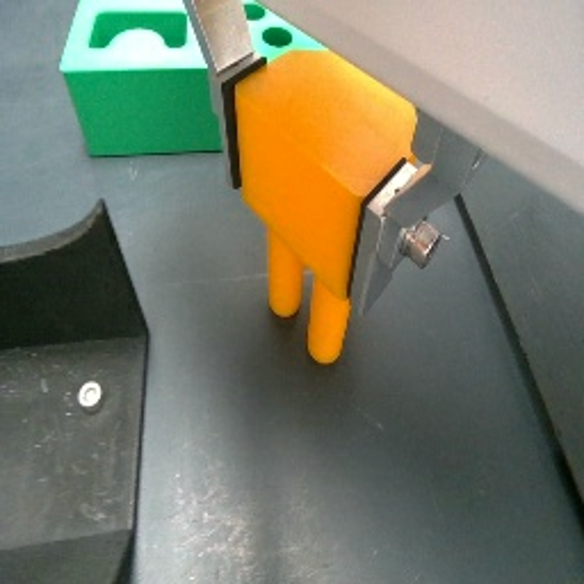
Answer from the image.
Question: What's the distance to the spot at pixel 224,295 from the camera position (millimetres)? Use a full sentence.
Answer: The spot at pixel 224,295 is at a depth of 210 millimetres.

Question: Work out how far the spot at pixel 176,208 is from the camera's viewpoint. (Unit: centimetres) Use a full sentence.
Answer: The spot at pixel 176,208 has a depth from the camera of 23.8 centimetres.

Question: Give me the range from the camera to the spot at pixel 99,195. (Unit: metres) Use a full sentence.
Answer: Relative to the camera, the spot at pixel 99,195 sits at a depth of 0.238 metres.

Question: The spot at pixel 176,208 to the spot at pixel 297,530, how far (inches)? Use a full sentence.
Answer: The vector from the spot at pixel 176,208 to the spot at pixel 297,530 has a length of 6.5 inches.

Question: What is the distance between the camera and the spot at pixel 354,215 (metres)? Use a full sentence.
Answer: From the viewpoint of this photo, the spot at pixel 354,215 is 0.121 metres away.

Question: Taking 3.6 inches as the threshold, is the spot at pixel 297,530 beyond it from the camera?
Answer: yes

